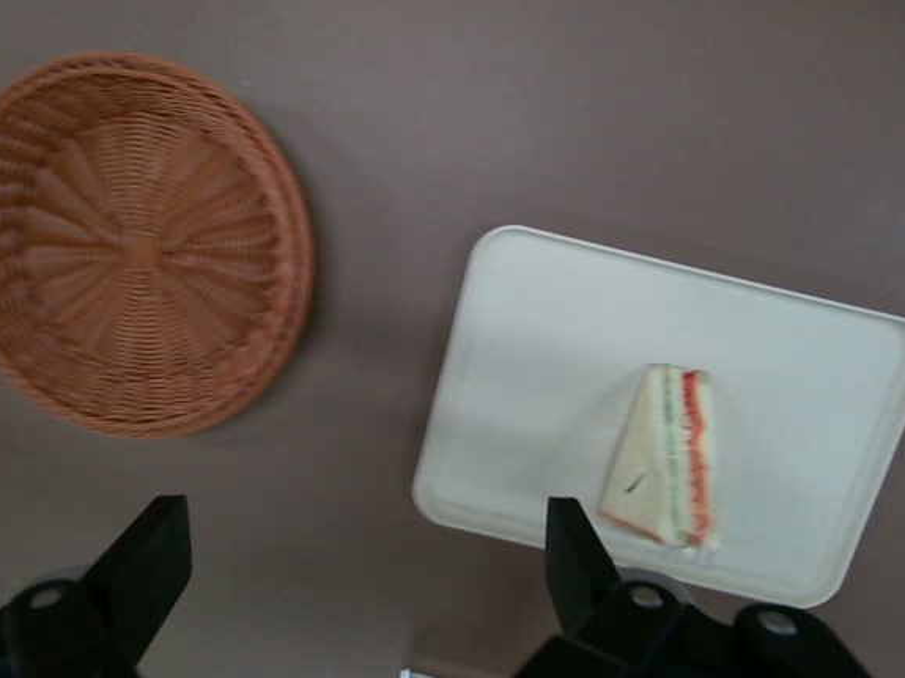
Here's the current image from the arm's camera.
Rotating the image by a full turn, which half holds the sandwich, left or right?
right
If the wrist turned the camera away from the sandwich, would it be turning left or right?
left
